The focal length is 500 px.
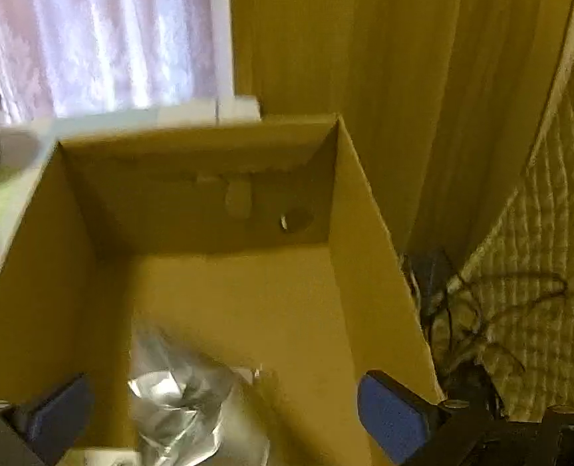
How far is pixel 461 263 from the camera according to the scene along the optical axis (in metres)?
0.937

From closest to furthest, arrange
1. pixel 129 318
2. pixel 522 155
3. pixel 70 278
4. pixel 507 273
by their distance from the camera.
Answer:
pixel 70 278
pixel 129 318
pixel 507 273
pixel 522 155

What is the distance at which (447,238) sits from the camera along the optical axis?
0.904 m

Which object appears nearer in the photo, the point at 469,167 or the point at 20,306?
the point at 20,306

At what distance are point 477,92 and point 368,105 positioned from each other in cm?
17.6

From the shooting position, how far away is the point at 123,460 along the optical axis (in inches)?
10.27

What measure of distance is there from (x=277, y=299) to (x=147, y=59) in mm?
1256

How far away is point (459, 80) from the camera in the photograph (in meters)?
0.679

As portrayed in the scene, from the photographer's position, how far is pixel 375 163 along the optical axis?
761 millimetres

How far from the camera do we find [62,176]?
340mm

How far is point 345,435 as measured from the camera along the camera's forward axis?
1.027 feet

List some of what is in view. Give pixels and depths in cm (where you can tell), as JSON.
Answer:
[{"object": "cardboard box", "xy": [362, 223], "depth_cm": 31.8}, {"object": "silver foil bag", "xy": [176, 409]}]

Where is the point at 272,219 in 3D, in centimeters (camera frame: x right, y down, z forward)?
(-1.2, -1.1, 40.9)

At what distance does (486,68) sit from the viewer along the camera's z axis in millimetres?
670

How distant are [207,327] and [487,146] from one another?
0.601m

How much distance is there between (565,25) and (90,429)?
0.793 metres

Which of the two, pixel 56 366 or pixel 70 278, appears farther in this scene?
pixel 70 278

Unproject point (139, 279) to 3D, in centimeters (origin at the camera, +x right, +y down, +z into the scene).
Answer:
(-12.4, 3.9, 40.6)
